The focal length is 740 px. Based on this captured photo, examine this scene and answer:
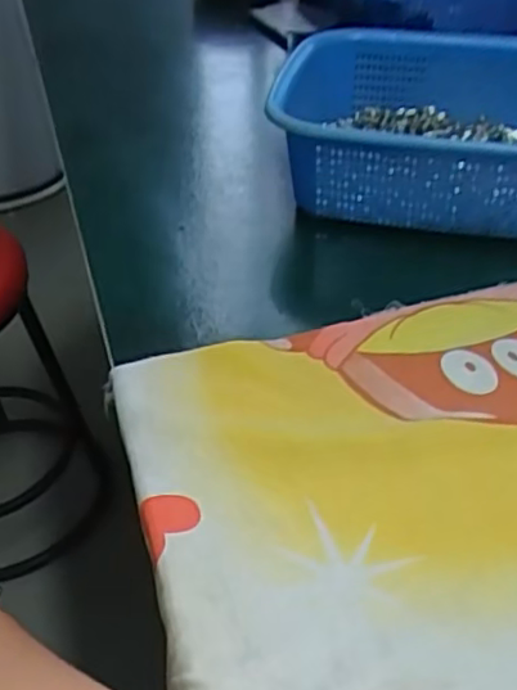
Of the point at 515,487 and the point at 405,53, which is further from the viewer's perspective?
the point at 405,53

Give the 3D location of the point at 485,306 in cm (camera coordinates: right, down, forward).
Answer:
(13.7, -2.3, 45.0)

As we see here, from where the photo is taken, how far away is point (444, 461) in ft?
1.138

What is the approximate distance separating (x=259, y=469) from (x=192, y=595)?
74 millimetres

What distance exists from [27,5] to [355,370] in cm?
189.7

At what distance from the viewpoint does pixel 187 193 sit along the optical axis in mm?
601

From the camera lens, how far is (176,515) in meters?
0.337

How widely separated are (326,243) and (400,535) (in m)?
0.257

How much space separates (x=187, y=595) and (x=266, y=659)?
0.048 metres

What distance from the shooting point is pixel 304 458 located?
355 millimetres

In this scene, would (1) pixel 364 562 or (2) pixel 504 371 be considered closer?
(1) pixel 364 562

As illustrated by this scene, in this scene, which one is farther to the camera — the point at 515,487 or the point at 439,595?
the point at 515,487

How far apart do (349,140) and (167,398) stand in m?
0.203

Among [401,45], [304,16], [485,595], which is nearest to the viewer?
[485,595]

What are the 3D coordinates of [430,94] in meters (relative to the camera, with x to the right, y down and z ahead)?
(0.139, -0.198, 0.624)

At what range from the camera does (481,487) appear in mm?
333

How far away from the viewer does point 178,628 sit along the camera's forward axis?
0.945 feet

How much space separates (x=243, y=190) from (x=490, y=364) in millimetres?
262

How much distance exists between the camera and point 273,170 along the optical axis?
59.6 centimetres

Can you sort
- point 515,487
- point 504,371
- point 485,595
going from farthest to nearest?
point 504,371 > point 515,487 > point 485,595

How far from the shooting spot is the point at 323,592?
295 mm

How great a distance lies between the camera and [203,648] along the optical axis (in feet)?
0.906

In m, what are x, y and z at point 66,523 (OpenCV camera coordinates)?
(-0.329, 0.307, 1.261)
